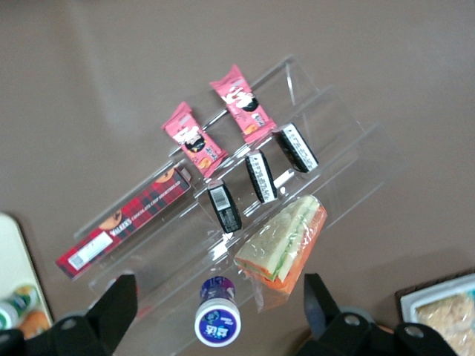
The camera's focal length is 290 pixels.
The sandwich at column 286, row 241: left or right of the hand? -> right
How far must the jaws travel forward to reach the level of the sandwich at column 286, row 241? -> 18.2 cm
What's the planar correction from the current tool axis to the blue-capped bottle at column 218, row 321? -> 1.7 cm left; 13.9 cm down
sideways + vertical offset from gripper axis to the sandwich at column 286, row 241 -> 6.3 cm right; 4.5 cm down
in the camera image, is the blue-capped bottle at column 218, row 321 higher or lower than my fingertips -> lower
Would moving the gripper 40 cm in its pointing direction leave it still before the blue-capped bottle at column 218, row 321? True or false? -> false
